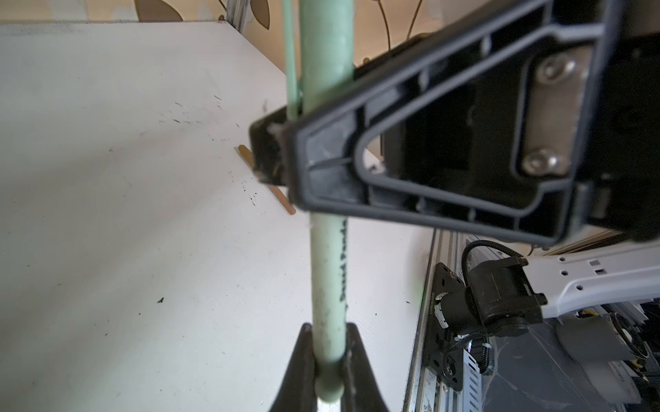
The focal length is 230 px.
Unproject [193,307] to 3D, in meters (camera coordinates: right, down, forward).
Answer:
(-0.141, 0.100, 0.238)

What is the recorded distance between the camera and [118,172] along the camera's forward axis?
0.892 feet

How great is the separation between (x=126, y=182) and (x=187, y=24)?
40.6cm

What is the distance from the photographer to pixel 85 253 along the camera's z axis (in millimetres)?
220

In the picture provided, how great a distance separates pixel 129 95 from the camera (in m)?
0.333

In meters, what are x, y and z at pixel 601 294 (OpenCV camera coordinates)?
(0.318, 0.097, 0.267)

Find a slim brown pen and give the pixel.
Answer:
[283,201]

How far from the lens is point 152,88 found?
36.0cm

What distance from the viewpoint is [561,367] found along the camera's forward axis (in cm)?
48.3

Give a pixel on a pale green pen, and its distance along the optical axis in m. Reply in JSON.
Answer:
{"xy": [328, 278], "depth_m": 0.068}

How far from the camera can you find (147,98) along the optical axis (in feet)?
1.133

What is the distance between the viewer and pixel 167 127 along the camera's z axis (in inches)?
13.22

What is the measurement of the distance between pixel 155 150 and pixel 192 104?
11.4 centimetres

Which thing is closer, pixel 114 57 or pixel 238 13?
pixel 114 57

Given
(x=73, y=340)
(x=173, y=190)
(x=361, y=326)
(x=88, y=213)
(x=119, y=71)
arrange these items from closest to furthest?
(x=73, y=340), (x=88, y=213), (x=173, y=190), (x=361, y=326), (x=119, y=71)

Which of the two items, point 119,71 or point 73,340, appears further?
point 119,71

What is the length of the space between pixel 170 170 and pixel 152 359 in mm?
206

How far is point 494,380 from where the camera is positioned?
37.6cm

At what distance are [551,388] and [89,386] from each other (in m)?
0.692
